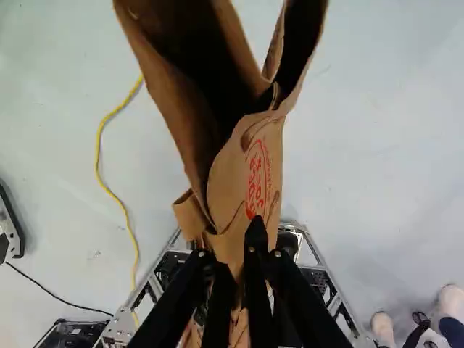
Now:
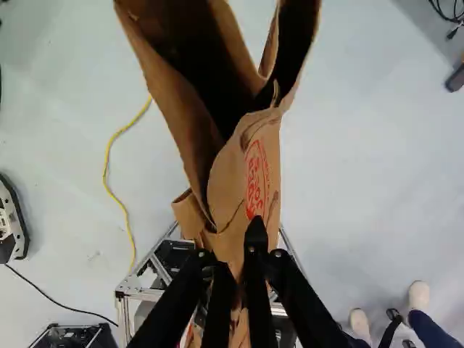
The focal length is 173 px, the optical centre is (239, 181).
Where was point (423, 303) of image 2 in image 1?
[456, 308]
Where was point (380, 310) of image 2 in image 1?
[406, 314]
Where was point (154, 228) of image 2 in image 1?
[157, 227]
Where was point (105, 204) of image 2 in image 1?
[101, 201]
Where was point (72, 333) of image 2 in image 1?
[79, 330]
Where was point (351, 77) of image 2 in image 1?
[404, 39]
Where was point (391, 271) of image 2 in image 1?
[423, 275]
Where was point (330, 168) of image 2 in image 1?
[368, 159]
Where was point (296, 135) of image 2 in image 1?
[328, 117]
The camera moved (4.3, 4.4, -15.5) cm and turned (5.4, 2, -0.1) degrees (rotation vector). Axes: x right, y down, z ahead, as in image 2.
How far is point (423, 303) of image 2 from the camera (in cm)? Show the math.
Same point in image 1: (456, 308)
Lens distortion: too large to triangulate
Depth ≈ 103.8 cm
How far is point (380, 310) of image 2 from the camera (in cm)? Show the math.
Same point in image 1: (406, 314)
Lens distortion: too large to triangulate
Depth ≈ 111.1 cm
